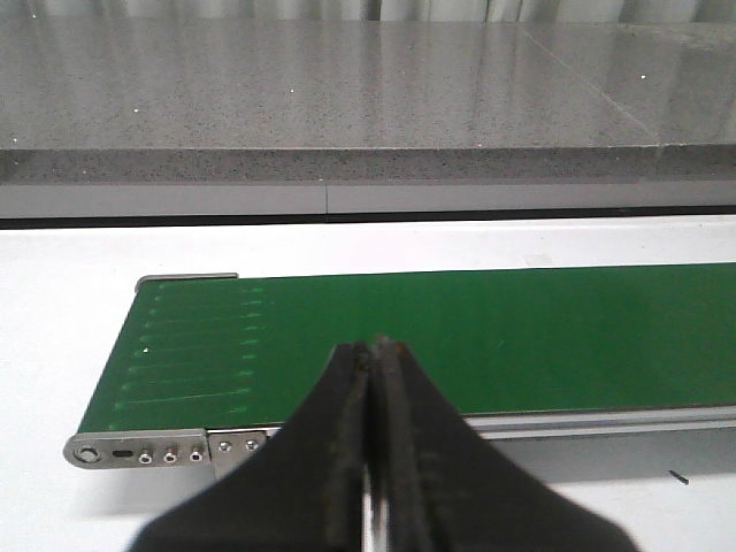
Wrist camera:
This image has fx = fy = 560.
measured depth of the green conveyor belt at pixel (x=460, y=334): 41 cm
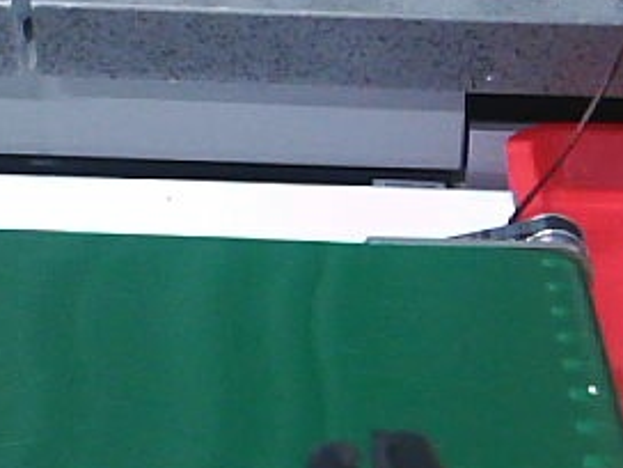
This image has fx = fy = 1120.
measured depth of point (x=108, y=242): 39 cm
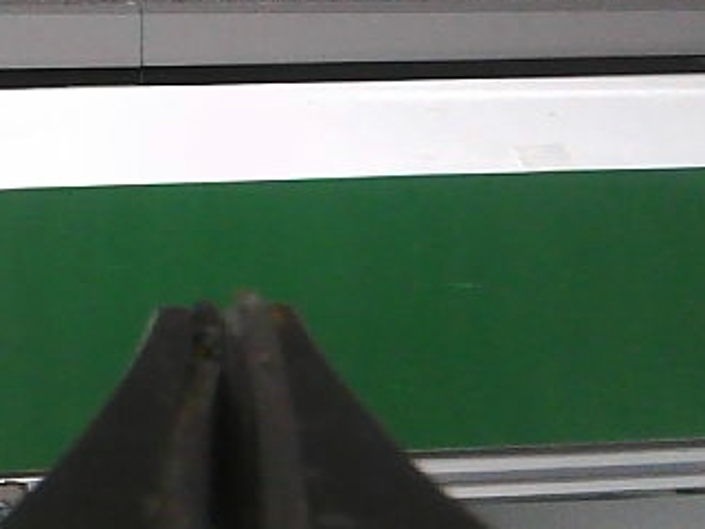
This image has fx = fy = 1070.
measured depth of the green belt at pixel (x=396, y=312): 41 cm
